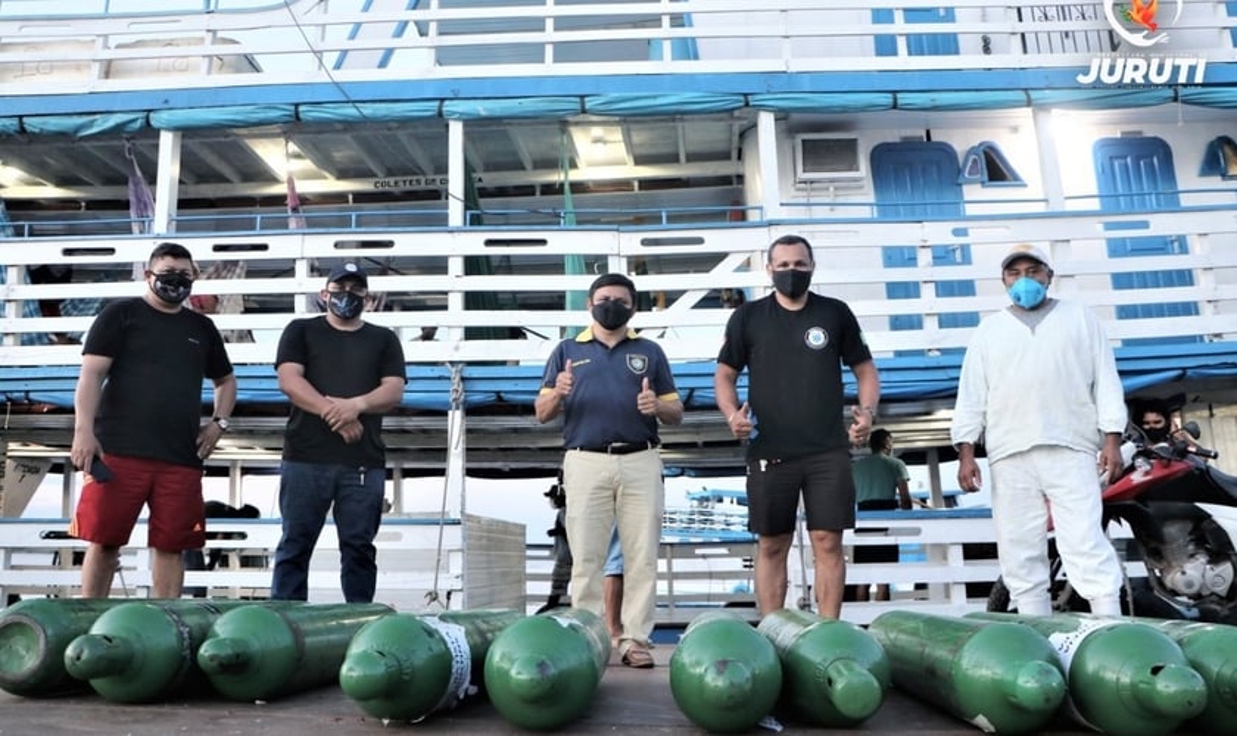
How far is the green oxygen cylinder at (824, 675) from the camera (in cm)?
215.4
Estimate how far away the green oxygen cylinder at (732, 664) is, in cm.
207.4
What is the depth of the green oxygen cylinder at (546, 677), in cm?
208.4
